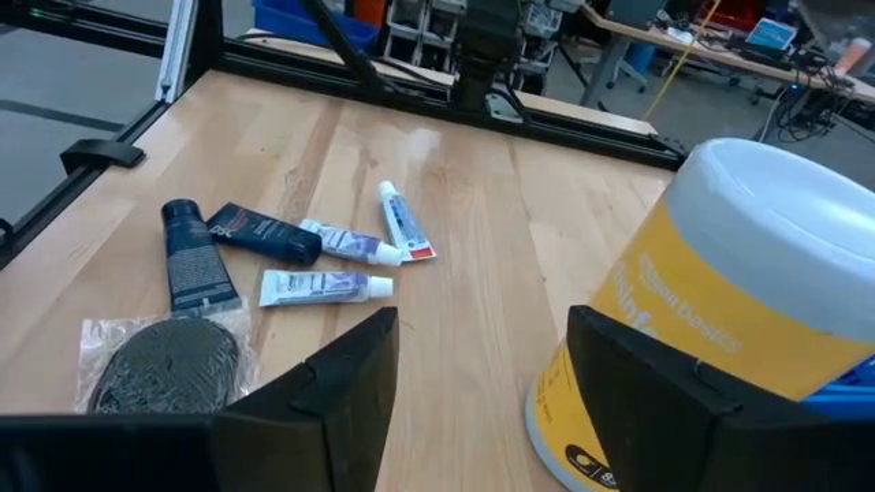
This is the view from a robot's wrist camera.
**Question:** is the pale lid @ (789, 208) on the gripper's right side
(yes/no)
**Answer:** yes

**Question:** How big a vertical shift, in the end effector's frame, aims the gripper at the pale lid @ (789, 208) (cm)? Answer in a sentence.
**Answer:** For the arm to point straight at the pale lid @ (789, 208), its up/down shift in the gripper's own frame is 1.0 centimeters up.

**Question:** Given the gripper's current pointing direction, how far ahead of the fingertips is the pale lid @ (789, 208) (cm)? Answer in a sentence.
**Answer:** Ignoring sideways offset, the pale lid @ (789, 208) is ahead of the fingertips along the approach axis by 7.0 centimeters.

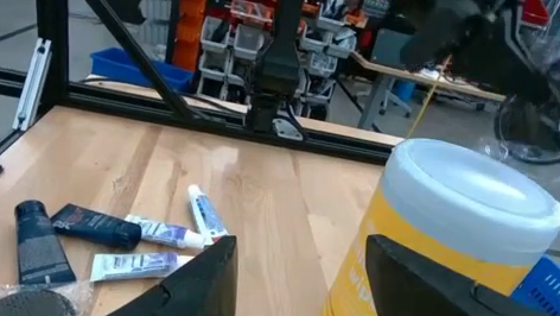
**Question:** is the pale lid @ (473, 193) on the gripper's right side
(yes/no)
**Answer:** yes

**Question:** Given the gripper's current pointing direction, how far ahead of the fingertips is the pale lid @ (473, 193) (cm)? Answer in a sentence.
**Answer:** Ignoring sideways offset, the pale lid @ (473, 193) is ahead of the fingertips along the approach axis by 10.5 centimeters.

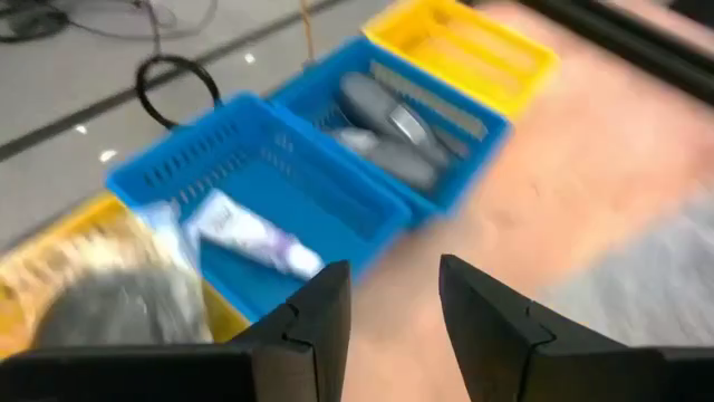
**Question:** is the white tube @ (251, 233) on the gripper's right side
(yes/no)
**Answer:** no

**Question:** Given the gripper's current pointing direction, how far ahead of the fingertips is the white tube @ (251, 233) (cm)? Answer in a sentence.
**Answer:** Ignoring sideways offset, the white tube @ (251, 233) is ahead of the fingertips along the approach axis by 12.5 centimeters.

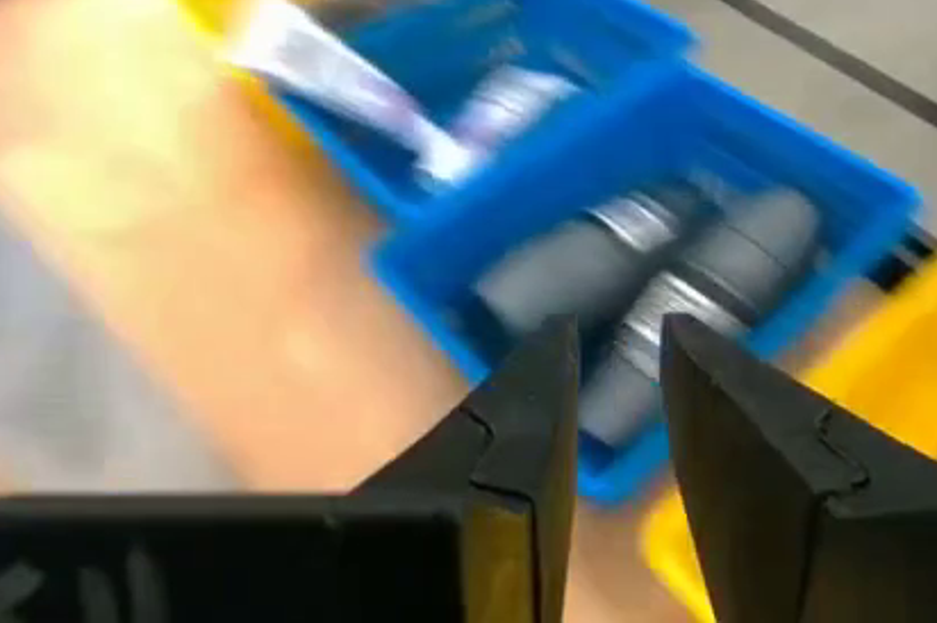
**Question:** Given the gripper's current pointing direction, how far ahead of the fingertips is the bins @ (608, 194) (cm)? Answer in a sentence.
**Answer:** Ignoring sideways offset, the bins @ (608, 194) are ahead of the fingertips along the approach axis by 19.0 centimeters.

